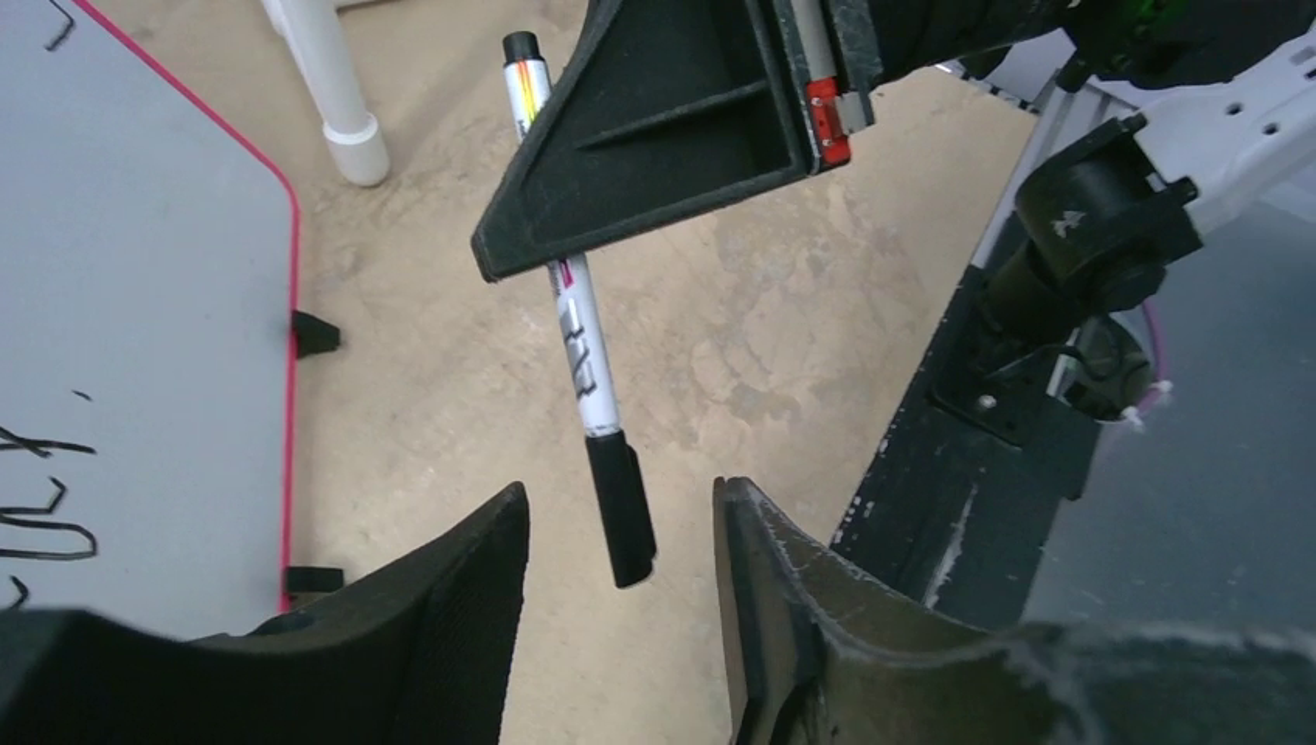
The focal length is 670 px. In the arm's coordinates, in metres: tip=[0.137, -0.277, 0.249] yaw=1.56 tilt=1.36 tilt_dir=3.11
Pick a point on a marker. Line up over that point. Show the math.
Marker: at (615, 464)
Where the gripper would land: (626, 524)
Offset right in the image ≈ -0.004 m
Offset up in the image ≈ 0.013 m
Image right, in the arm's axes = (cos(yaw), sin(yaw)) = (cos(1.56), sin(1.56)) = (0.011, 1.000)
Image up, in the arm's axes = (-sin(yaw), cos(yaw)) = (-1.000, 0.011)
Move = offset right × image right + offset up × image up = -0.004 × (0.011, 1.000) + 0.013 × (-1.000, 0.011) = (-0.013, -0.004) m
Target = tip + move = (0.137, -0.277) + (-0.013, -0.004) = (0.124, -0.281) m
Distance to move = √((-0.013)² + (-0.004)²) = 0.014 m
Lined up before moving (within 0.02 m)? 0.014 < 0.02, so yes
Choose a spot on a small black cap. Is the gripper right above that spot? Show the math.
Small black cap: at (519, 42)
Where the gripper would land: (626, 524)
Offset right in the image ≈ -0.033 m
Offset up in the image ≈ 0.097 m
Image right, in the arm's axes = (cos(yaw), sin(yaw)) = (cos(1.56), sin(1.56)) = (0.011, 1.000)
Image up, in the arm's axes = (-sin(yaw), cos(yaw)) = (-1.000, 0.011)
Move = offset right × image right + offset up × image up = -0.033 × (0.011, 1.000) + 0.097 × (-1.000, 0.011) = (-0.097, -0.032) m
Target = tip + move = (0.137, -0.277) + (-0.097, -0.032) = (0.040, -0.309) m
Distance to move = √((-0.097)² + (-0.032)²) = 0.102 m
Lined up (within 0.02 m)? 0.102 ≥ 0.02, so no
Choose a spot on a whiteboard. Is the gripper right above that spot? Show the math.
Whiteboard: at (148, 210)
Where the gripper would land: (626, 524)
Offset right in the image ≈ -0.228 m
Offset up in the image ≈ 0.172 m
Image right, in the arm's axes = (cos(yaw), sin(yaw)) = (cos(1.56), sin(1.56)) = (0.011, 1.000)
Image up, in the arm's axes = (-sin(yaw), cos(yaw)) = (-1.000, 0.011)
Move = offset right × image right + offset up × image up = -0.228 × (0.011, 1.000) + 0.172 × (-1.000, 0.011) = (-0.175, -0.226) m
Target = tip + move = (0.137, -0.277) + (-0.175, -0.226) = (-0.038, -0.503) m
Distance to move = √((-0.175)² + (-0.226)²) = 0.286 m
Lined up (within 0.02 m)? 0.286 ≥ 0.02, so no
